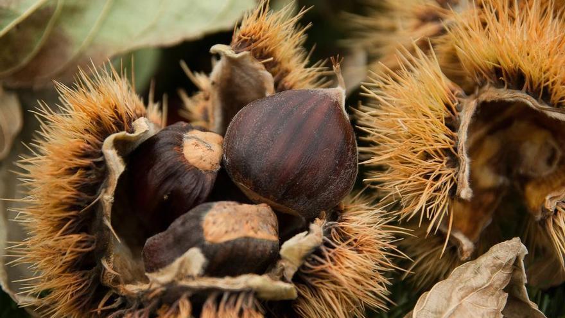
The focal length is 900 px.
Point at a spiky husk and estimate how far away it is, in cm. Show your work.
Location: (412, 137)
Opposite edges: (406, 53), (429, 228)
Apparent size = sqrt((429 - 406)^2 + (228 - 53)^2) = 177 px
Physical size ≈ 4.2 cm
Distance = focal length * physical size / apparent size = 900 * 4.2 / 177 = 21.4 cm
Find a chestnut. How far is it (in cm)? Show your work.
Location: (294, 150)
Opposite edges: (225, 159), (356, 142)
Apparent size = sqrt((356 - 225)^2 + (159 - 142)^2) = 132 px
Physical size ≈ 3.0 cm
Distance = focal length * physical size / apparent size = 900 * 3.0 / 132 = 20.5 cm
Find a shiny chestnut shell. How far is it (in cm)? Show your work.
Location: (219, 238)
Opposite edges: (144, 246), (277, 233)
Apparent size = sqrt((277 - 144)^2 + (246 - 233)^2) = 134 px
Physical size ≈ 2.9 cm
Distance = focal length * physical size / apparent size = 900 * 2.9 / 134 = 19.5 cm
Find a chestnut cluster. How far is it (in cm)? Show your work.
Location: (257, 166)
Opposite edges: (144, 226), (352, 128)
Apparent size = sqrt((352 - 144)^2 + (226 - 128)^2) = 230 px
Physical size ≈ 5.3 cm
Distance = focal length * physical size / apparent size = 900 * 5.3 / 230 = 20.7 cm
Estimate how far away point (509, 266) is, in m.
0.21
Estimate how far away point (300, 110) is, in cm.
20.8
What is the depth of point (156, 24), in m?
0.26
